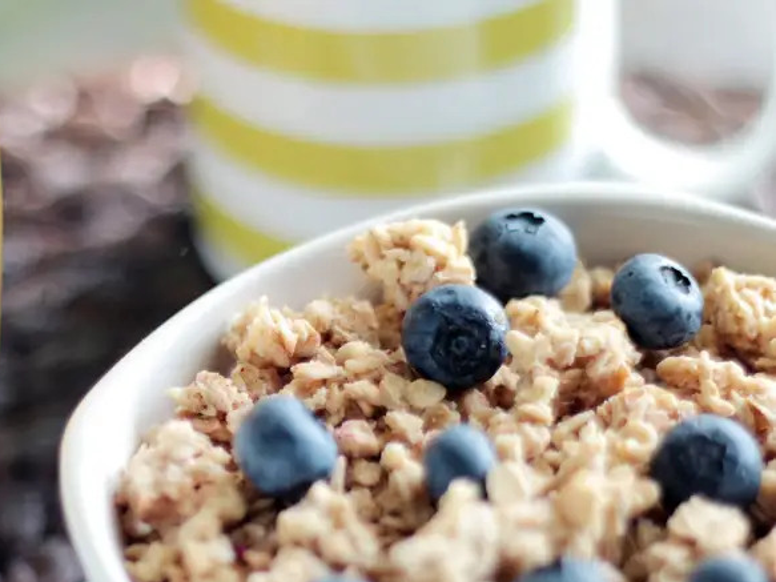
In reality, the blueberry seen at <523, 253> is 0.6 inches wide.
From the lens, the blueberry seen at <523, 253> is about 12.4 inches away.
